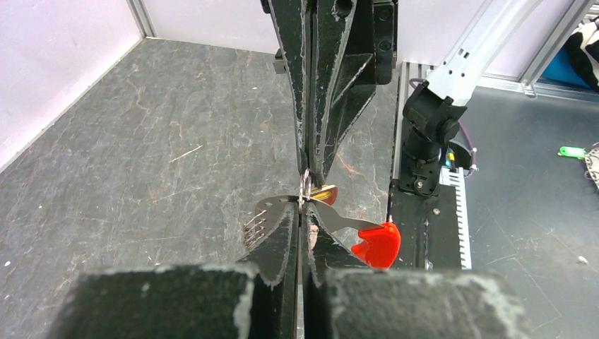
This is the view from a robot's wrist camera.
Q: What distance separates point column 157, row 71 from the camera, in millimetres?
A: 750
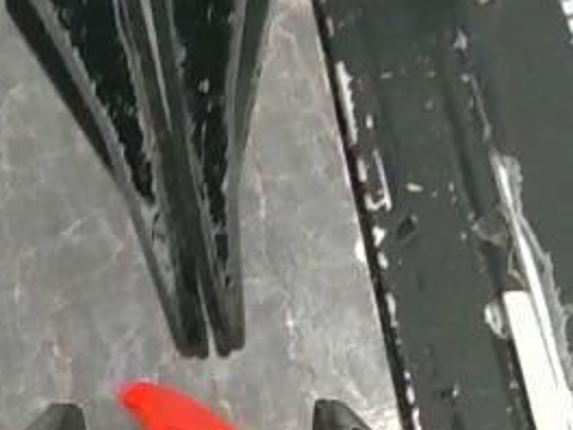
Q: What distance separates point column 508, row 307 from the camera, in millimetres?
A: 404
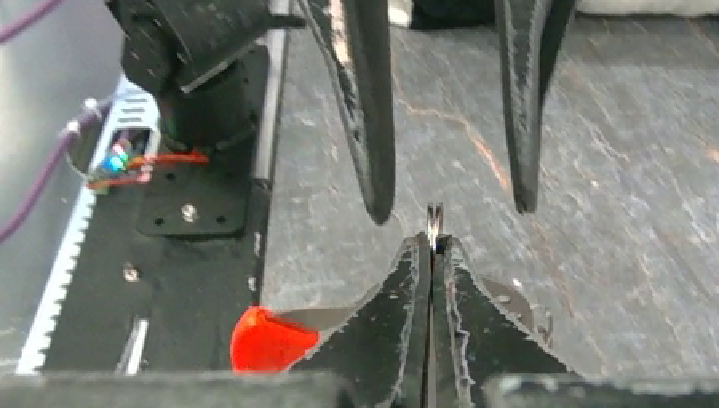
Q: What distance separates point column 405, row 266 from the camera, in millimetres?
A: 123
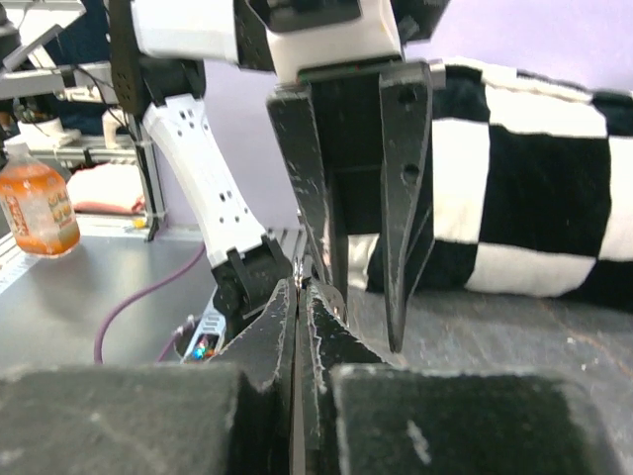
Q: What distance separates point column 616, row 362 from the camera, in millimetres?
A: 547
